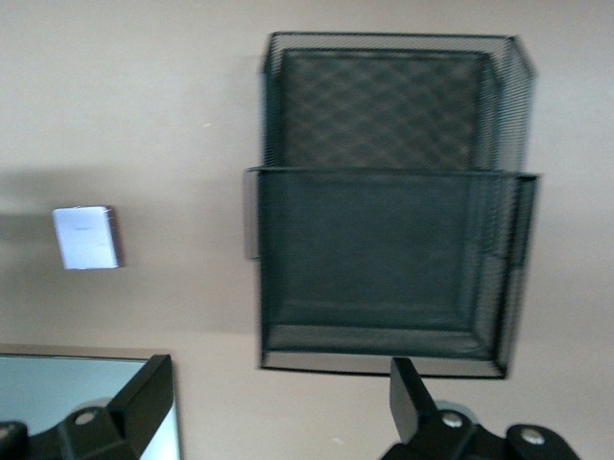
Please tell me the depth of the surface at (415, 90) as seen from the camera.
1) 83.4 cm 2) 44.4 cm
2
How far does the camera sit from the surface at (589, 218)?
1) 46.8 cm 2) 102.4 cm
1
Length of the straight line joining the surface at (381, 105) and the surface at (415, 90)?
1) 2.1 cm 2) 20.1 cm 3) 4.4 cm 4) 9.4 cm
3
